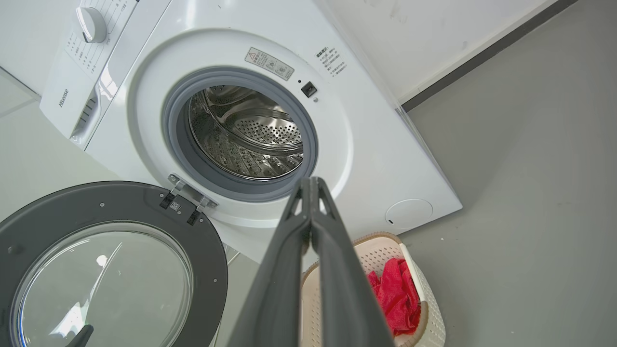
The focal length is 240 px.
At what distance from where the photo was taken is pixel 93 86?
446 mm

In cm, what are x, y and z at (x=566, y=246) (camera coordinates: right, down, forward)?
(48.4, 13.9, 41.7)

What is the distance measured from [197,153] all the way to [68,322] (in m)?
0.41

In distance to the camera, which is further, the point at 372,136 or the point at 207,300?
the point at 207,300

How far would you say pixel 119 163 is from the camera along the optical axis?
0.56 m

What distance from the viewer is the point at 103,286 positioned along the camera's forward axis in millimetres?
454

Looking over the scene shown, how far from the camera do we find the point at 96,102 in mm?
467

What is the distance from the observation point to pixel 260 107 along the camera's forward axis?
87.1 centimetres

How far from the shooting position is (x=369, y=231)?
2.124ft

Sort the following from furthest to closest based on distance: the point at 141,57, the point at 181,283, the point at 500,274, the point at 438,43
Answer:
the point at 438,43 → the point at 181,283 → the point at 500,274 → the point at 141,57

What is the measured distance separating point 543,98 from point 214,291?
1014 millimetres

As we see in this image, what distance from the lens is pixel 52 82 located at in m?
0.45

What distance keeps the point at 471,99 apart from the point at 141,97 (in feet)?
3.22

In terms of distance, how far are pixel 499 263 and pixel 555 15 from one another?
92.2 cm

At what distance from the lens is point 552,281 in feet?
1.33

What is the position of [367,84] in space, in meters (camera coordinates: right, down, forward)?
(0.104, -0.149, 0.404)

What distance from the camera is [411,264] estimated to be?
1.394ft

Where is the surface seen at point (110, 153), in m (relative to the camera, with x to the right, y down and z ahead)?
(-0.454, -0.044, 0.545)

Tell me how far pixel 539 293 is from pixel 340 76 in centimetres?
52.4

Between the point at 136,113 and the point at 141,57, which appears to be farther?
the point at 136,113

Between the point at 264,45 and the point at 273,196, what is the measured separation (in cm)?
35.7

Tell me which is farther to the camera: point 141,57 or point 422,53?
point 422,53

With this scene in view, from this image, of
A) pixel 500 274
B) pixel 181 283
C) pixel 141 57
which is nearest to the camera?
pixel 141 57
